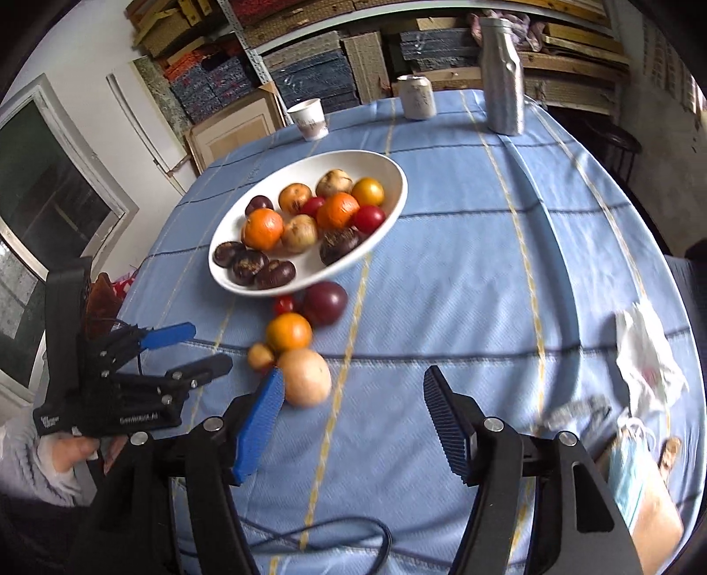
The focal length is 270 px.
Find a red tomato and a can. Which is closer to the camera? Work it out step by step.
Red tomato: pixel (366, 220), depth ≈ 25.0 cm
Can: pixel (416, 88), depth ≈ 36.9 cm
Comparison: 25.0 < 36.9
Answer: red tomato
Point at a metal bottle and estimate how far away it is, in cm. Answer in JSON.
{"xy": [497, 92], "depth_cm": 28.7}
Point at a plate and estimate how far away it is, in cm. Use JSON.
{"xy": [359, 164], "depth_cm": 34.2}
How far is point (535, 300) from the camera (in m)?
0.19
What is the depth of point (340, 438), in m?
0.19
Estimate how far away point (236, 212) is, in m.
0.36
